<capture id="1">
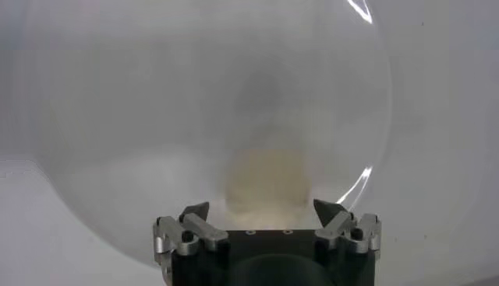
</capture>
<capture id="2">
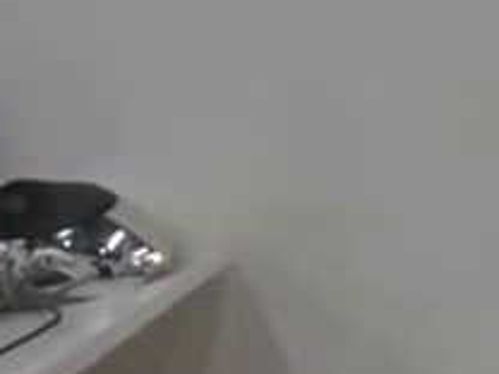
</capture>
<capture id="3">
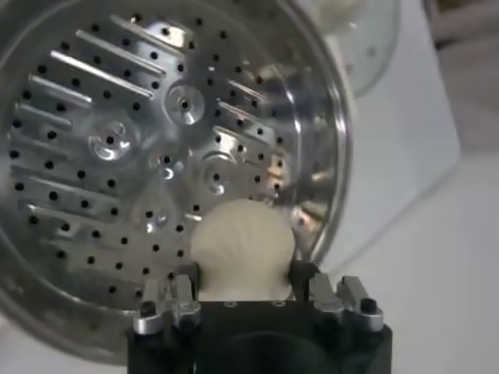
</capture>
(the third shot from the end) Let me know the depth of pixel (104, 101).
Approximately 208 millimetres.
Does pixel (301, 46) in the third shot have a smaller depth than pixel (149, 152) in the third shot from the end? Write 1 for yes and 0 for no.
0
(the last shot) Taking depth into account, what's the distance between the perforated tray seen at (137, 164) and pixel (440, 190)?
Approximately 588 millimetres.
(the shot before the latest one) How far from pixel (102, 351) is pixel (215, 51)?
Approximately 303 millimetres.
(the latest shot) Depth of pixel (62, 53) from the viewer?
Approximately 245 millimetres.
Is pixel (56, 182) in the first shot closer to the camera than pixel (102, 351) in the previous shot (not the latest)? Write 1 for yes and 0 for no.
1
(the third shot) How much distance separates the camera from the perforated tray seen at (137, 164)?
Approximately 280 millimetres.
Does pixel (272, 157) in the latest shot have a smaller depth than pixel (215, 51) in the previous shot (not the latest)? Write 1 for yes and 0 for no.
1
